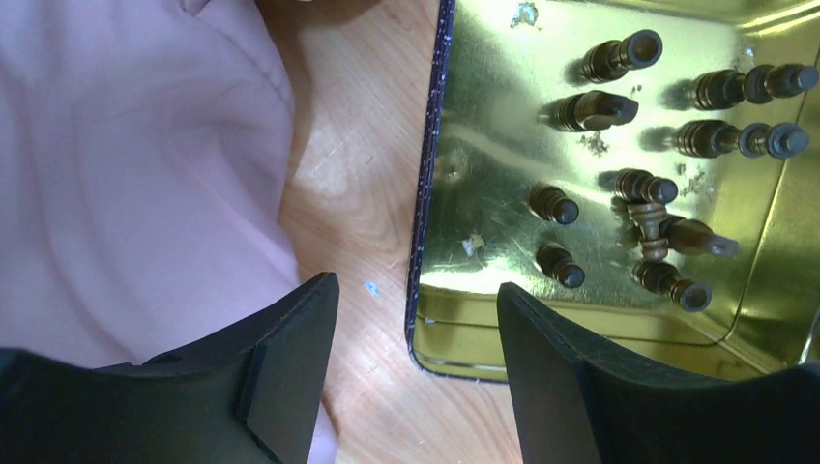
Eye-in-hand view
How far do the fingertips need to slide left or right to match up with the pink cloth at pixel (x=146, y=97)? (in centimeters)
left by 8.4
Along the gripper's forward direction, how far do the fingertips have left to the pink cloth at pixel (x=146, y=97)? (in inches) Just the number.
1.2
